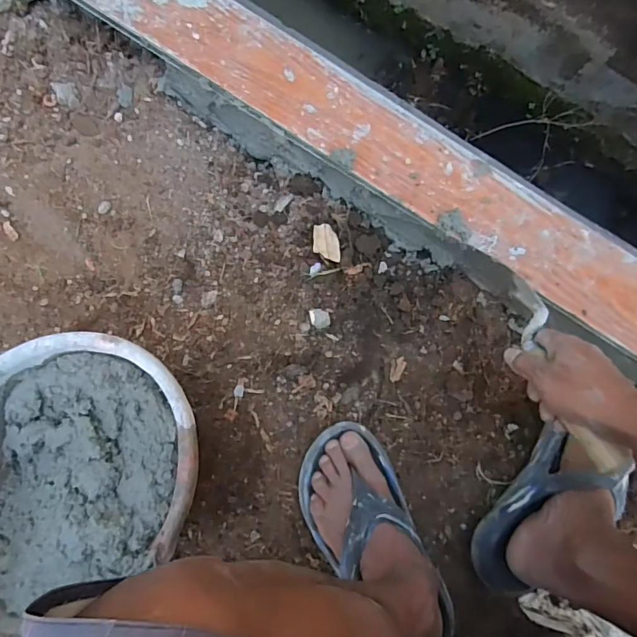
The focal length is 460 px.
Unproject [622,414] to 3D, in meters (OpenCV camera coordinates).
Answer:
(0.234, 0.074, 0.357)

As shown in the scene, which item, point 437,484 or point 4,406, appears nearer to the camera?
point 4,406

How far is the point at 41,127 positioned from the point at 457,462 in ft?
2.226

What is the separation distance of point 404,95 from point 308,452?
1.001m

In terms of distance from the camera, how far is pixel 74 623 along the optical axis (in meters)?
0.173

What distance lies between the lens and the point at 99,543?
38.7 centimetres

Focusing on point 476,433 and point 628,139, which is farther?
point 628,139

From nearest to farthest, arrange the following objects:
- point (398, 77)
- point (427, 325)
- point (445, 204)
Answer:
point (445, 204), point (427, 325), point (398, 77)

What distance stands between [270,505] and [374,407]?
171mm

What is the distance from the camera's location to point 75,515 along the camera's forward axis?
0.406 meters

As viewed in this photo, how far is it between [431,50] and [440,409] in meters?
1.002

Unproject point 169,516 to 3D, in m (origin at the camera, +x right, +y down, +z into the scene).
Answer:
(-0.127, 0.168, 0.395)

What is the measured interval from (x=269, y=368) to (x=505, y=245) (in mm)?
314

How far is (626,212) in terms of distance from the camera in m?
1.220

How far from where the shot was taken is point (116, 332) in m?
0.570

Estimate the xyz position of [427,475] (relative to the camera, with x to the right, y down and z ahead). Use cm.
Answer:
(13.5, 19.4, 57.3)

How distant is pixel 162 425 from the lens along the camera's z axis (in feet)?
1.349

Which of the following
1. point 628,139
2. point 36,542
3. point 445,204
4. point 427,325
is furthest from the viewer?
point 628,139

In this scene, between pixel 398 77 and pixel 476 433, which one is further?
pixel 398 77

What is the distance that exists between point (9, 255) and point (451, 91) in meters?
1.103

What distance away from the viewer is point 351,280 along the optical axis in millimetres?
593

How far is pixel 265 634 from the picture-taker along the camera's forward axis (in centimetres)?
21.6

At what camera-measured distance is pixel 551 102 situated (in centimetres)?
110.1
